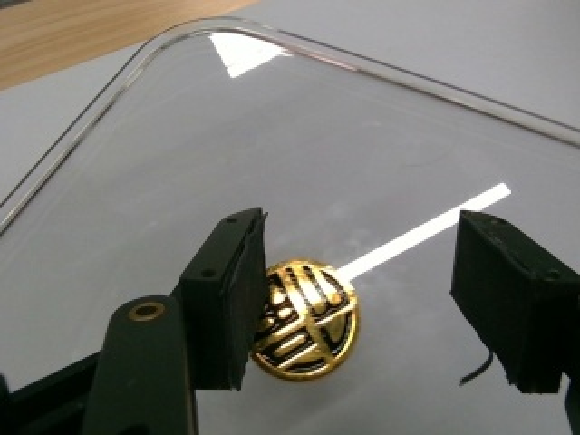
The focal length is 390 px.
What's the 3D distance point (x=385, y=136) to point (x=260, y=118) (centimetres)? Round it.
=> 6 centimeters
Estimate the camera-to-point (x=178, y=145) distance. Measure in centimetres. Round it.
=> 18 centimeters
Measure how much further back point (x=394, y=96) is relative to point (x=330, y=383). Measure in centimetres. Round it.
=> 5 centimeters
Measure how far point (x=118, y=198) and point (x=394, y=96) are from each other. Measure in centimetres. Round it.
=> 13 centimeters
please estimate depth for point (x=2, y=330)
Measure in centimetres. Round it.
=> 15 centimeters
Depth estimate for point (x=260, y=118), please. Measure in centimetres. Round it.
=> 18 centimeters
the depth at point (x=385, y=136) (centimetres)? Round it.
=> 17 centimeters
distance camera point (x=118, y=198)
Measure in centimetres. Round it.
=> 17 centimeters
